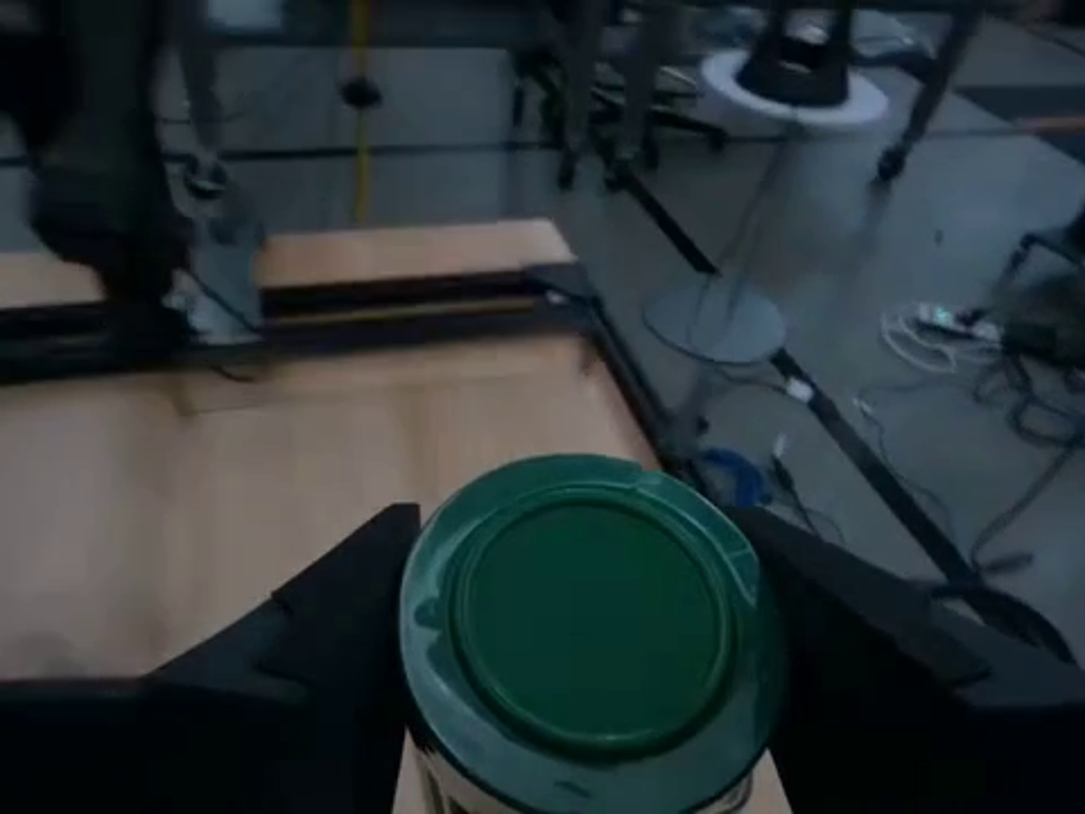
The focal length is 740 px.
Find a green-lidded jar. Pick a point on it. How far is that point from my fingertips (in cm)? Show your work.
Where the fingertips would meet: pixel (574, 536), depth ≈ 10.9 cm
Green-lidded jar: pixel (595, 647), depth ≈ 7.9 cm
Forward = object depth - fingertip depth = 7.9 - 10.9 = -3.0 cm
Right of the fingertips ≈ -0.1 cm
Down from the fingertips ≈ 0.7 cm
Total distance = √(forward² + right² + down²) = √((-3.0)² + (-0.1)² + 0.7²) = 3.1 cm
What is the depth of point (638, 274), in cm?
218.1
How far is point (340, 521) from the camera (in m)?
0.49
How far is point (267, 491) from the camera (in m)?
0.50
